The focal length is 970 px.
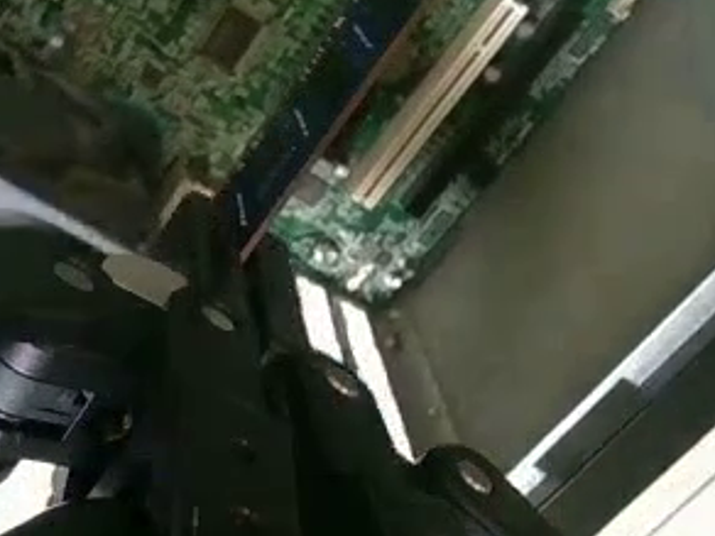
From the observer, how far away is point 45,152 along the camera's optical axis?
0.234 meters

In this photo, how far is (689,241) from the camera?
28.1 cm

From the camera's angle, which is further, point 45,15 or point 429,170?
point 429,170

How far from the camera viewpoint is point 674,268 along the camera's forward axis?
11.01 inches

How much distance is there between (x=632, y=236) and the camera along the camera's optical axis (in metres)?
0.302

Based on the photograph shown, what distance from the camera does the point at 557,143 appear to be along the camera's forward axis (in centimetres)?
35.9

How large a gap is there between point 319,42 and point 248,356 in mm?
245

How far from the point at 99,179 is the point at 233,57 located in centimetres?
11.3

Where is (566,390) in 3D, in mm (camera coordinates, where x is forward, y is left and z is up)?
(290, -59, -35)

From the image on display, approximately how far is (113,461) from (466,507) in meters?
0.040

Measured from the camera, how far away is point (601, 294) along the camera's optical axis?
0.985 ft

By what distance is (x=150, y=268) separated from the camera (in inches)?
4.97

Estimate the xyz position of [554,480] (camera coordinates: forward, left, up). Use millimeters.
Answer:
(247, -47, -52)

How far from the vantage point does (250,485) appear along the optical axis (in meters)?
0.086

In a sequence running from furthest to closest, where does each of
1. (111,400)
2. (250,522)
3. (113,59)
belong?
(113,59)
(111,400)
(250,522)

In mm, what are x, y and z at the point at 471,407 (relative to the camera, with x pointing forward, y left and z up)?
(324, -36, -45)

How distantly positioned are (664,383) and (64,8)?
0.222 metres

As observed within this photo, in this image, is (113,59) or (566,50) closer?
(113,59)

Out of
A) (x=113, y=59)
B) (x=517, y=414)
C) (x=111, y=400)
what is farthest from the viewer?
(x=113, y=59)

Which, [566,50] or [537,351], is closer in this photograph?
[537,351]

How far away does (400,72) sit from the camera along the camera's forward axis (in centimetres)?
34.9

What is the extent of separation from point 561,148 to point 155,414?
0.280m

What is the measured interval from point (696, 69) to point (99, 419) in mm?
259
